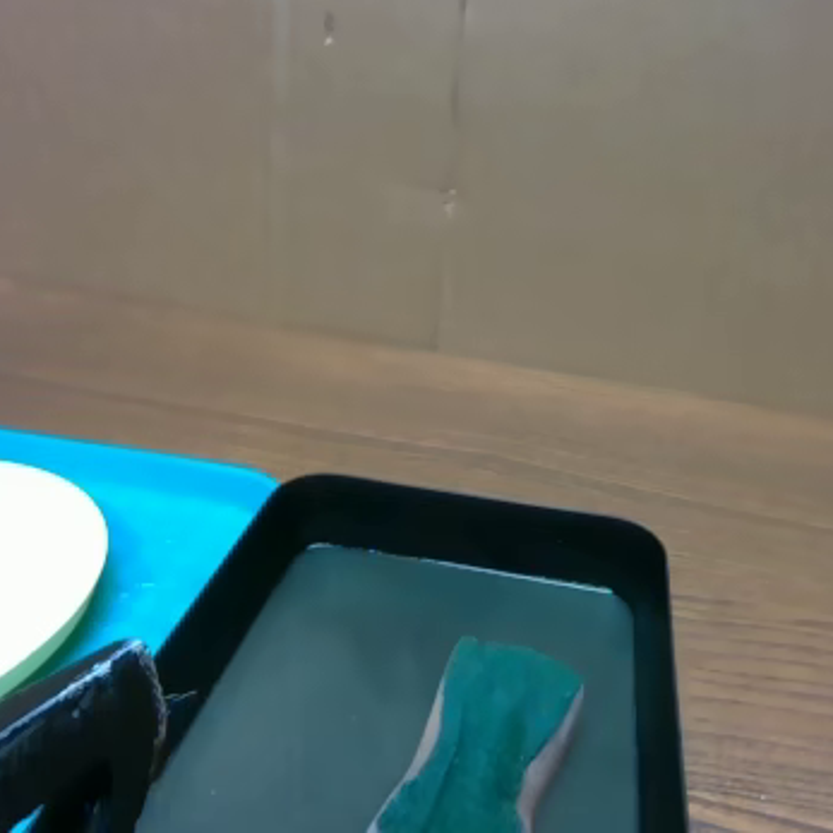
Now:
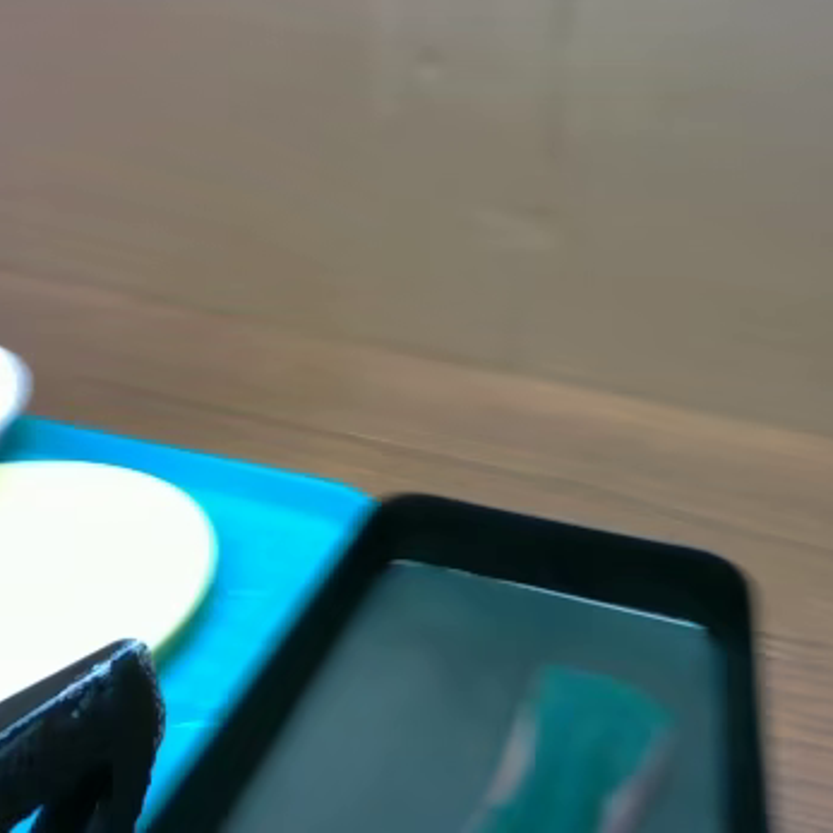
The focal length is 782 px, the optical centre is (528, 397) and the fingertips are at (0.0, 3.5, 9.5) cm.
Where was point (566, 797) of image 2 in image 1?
[484, 763]
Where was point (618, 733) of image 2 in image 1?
[534, 701]
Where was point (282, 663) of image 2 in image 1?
[185, 655]
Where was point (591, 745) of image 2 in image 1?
[508, 715]
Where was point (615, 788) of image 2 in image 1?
[534, 755]
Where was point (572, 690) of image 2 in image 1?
[488, 661]
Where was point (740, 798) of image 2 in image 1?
[659, 758]
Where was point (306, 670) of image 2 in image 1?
[213, 661]
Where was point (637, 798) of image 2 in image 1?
[553, 760]
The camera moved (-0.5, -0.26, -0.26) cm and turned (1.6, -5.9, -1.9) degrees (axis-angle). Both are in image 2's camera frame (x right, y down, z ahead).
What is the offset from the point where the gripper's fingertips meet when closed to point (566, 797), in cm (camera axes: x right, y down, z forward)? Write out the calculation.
In image 1: (484, 763)
Lens distortion: small, but the parallax is too slight for a reliable depth
Estimated depth ≈ 26.1 cm
Right of the camera = (x − centre x) × depth / focal length = (566 − 528) × 26.1 / 782 = 1.3 cm
Down from the camera = (y − centre y) × depth / focal length = (797 − 397) × 26.1 / 782 = 13.4 cm
From the fingertips = (right, down, depth) − fingertips = (1.3, 13.4, 26.1) − (0.0, 3.5, 9.5) = (1.3, 9.9, 16.6) cm
Between the fingers? no
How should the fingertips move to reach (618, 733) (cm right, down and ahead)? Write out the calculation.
In image 1: (534, 701)
Lens distortion: small
Corrected for the turn = (534, 701) rotated by (-1.6, 5.9, 1.9) degrees = (605, 730)
Parallax in x = 605 − 618 = -13 px
Pixels from centre = 605 − 528 = 77 px
Depth = (focal length × move right − pixels from centre × move ahead) / parallax = (782 × (-0.5) − 77 × (-0.26)) / (-13) = (-391 − (-20.02)) / (-13) = -370.98 / (-13) = 28.5 cm
Right of the camera = (x − centre x) × depth / focal length = (618 − 528) × 28.5 / 782 = 3.3 cm
Down from the camera = (y − centre y) × depth / focal length = (733 − 397) × 28.5 / 782 = 12.2 cm
From the fingertips = (right, down, depth) − fingertips = (3.3, 12.2, 28.5) − (0.0, 3.5, 9.5) = (3.3, 8.7, 19.0) cm
Between the fingers? no
